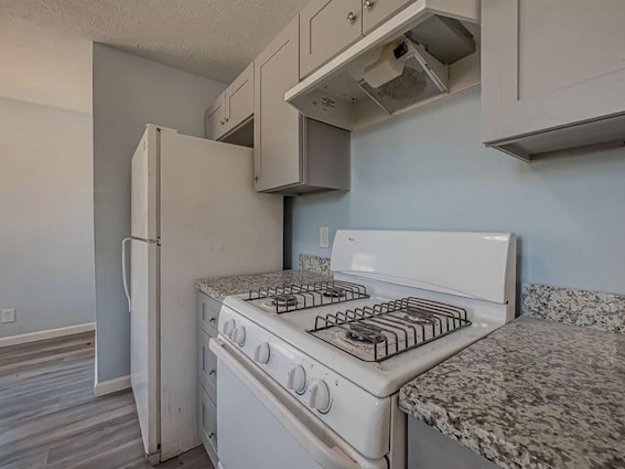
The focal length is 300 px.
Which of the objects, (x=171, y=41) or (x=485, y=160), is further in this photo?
(x=171, y=41)

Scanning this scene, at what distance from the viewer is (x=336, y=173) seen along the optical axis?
1.61 metres

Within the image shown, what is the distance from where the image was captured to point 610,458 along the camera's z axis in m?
0.35

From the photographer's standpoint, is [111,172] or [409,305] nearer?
[409,305]

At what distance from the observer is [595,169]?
0.82 meters

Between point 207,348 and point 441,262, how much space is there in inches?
46.9

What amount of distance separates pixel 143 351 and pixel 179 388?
0.90 feet

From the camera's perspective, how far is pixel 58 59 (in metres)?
2.41

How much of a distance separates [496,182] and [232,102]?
1.81 m

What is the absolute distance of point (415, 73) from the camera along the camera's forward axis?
1.12 m

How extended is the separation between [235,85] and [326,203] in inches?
42.3

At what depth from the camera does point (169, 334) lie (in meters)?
1.59

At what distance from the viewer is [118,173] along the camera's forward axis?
2.31m

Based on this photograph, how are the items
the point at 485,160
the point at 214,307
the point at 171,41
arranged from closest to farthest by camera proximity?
the point at 485,160, the point at 214,307, the point at 171,41

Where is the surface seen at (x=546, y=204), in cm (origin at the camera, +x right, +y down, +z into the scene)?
(74, -9, 92)

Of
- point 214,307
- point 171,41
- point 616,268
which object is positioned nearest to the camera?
point 616,268

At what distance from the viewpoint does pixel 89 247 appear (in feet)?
11.9

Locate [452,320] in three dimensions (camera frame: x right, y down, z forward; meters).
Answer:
(0.44, 0.27, 0.92)

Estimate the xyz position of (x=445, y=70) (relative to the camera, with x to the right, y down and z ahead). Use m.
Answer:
(0.51, -0.63, 1.13)

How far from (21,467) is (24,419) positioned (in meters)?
0.50

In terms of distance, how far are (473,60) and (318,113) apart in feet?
2.23

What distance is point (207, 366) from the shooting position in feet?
5.00
